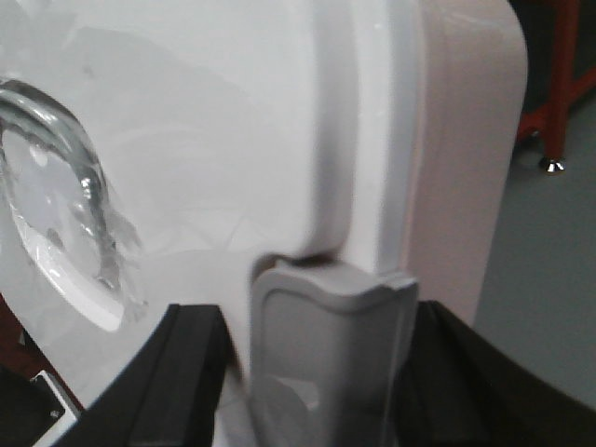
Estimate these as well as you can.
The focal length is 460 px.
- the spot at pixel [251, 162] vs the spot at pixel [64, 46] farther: the spot at pixel [64, 46]
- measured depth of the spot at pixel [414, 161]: 9 cm
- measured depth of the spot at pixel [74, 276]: 20 cm
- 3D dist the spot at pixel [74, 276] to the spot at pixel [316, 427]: 15 cm
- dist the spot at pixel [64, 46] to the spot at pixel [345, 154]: 10 cm
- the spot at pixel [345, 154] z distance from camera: 9 cm
